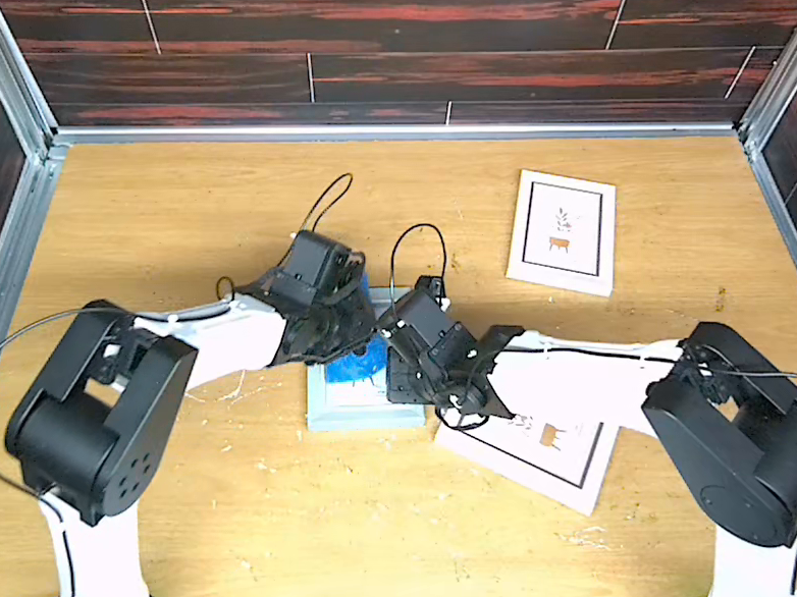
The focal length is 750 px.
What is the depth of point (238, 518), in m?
0.853
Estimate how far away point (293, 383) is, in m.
0.946
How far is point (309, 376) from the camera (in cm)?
93.8
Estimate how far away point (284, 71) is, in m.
1.165
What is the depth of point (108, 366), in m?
0.563
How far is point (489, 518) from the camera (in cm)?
85.5
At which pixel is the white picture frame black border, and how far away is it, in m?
(565, 233), 1.091 m
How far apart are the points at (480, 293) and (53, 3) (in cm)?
72.8
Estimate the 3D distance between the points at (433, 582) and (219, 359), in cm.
39.3
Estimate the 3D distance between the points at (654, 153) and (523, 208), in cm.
25.8
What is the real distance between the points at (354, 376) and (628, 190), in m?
0.531
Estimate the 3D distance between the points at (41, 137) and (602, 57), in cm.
91.3
